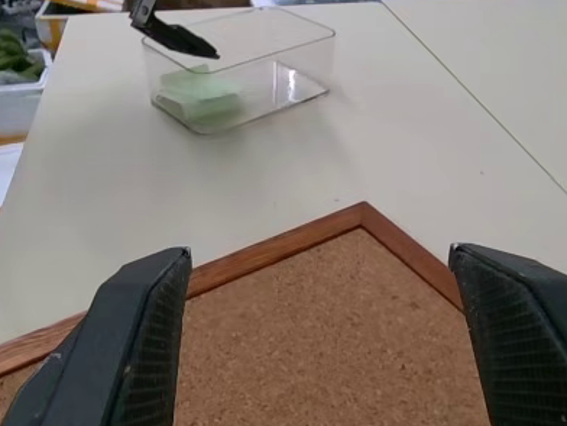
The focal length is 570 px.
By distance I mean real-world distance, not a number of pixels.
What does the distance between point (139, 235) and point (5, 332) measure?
96mm

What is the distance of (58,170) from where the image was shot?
1.325ft

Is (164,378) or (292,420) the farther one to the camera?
(292,420)

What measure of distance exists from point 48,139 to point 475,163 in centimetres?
32.7

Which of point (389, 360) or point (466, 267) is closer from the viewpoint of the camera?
point (466, 267)

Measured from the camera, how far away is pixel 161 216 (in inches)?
14.35

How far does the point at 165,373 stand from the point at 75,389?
18 mm

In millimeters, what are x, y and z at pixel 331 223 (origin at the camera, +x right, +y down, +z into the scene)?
(29, 7, 347)

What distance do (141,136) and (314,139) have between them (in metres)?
0.14

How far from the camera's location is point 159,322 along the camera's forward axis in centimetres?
7.7

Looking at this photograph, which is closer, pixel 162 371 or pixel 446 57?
pixel 162 371

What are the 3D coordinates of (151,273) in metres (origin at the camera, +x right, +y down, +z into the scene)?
(-0.019, 0.009, 0.083)

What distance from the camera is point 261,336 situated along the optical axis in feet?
0.90

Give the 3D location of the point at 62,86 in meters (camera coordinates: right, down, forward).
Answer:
(-0.201, -0.115, 0.511)

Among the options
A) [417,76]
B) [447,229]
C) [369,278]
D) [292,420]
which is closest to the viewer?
[292,420]

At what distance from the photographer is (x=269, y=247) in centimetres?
32.7

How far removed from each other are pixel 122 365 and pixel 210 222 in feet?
0.98

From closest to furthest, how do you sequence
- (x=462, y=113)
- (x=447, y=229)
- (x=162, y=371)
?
(x=162, y=371), (x=447, y=229), (x=462, y=113)

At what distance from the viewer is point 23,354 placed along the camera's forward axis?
261 mm

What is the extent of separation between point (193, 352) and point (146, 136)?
22.8cm

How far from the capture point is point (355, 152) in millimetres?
439

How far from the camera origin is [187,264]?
98mm

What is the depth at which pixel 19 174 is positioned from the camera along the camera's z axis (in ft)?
1.31
